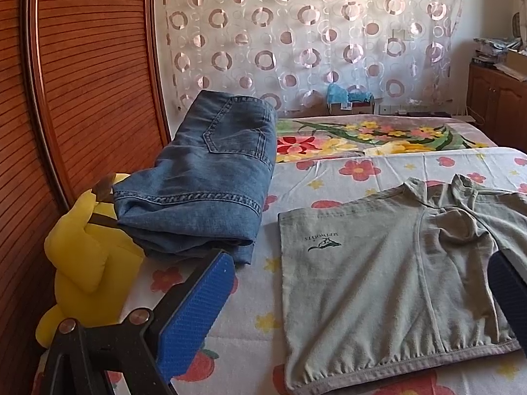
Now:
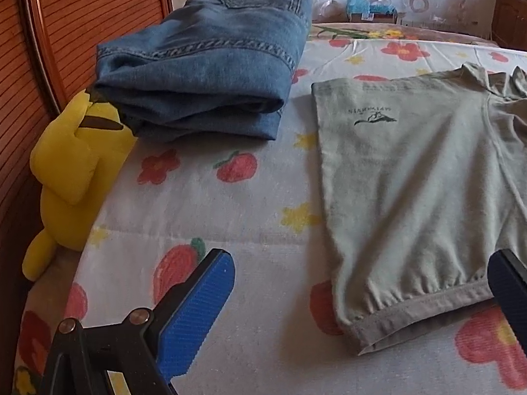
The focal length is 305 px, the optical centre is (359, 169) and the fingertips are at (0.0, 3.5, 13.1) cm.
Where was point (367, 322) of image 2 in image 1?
[303, 389]
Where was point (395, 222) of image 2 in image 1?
[329, 327]
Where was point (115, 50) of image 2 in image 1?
[127, 194]
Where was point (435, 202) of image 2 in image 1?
[361, 310]
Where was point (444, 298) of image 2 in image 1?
[355, 376]
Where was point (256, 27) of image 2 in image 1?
[230, 180]
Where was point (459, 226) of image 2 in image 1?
[376, 327]
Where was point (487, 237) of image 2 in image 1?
[394, 336]
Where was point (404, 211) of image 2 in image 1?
[335, 319]
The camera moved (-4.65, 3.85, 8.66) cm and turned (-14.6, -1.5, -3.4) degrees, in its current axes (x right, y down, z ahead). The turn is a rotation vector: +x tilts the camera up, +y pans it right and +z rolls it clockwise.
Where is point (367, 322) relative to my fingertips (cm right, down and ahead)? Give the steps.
Match in image 1: (303, 389)
Lens distortion: too large to triangulate
Estimated depth ≈ 12.4 cm
Right of the camera ≈ 0.3 cm
Down from the camera ≈ 6.8 cm
Offset = (right, down, depth) - fingertips = (0.3, 6.8, 12.4) - (0.0, 3.5, 13.1) = (0.3, 3.3, -0.7) cm
Would the fingertips close on that exact spot? no
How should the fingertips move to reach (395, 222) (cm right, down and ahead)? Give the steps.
Match in image 1: (329, 327)
Lens distortion: too large to triangulate
Estimated depth ≈ 17.8 cm
Right of the camera = (x - centre x) · depth / focal length = (395 - 359) · 17.8 / 305 = 2.1 cm
Down from the camera = (y - centre y) · depth / focal length = (222 - 169) · 17.8 / 305 = 3.1 cm
Offset = (right, down, depth) - fingertips = (2.1, 3.1, 17.8) - (0.0, 3.5, 13.1) = (2.1, -0.4, 4.7) cm
Would the fingertips close on that exact spot? no
